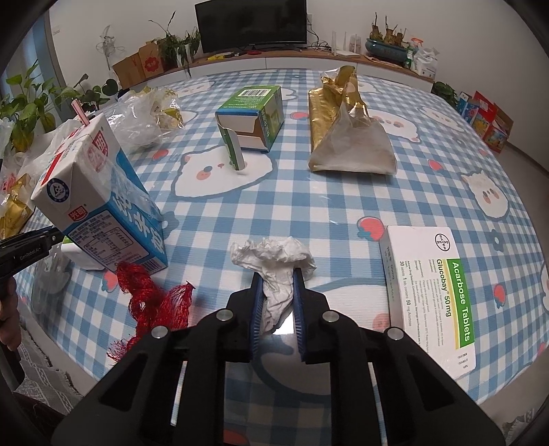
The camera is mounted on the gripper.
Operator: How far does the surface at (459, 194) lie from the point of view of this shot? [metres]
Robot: 0.174 m
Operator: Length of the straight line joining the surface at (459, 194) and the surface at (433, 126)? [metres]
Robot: 0.164 m
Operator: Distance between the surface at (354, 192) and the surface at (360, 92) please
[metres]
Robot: 0.269 m
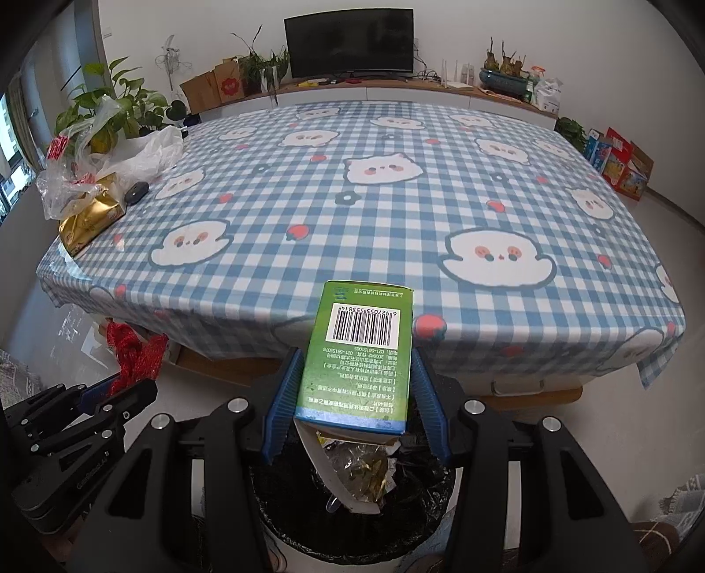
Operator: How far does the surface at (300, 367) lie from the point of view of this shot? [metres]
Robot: 0.112 m
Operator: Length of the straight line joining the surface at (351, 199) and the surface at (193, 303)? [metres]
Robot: 0.199 m
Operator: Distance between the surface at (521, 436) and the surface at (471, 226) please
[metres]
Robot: 0.234 m
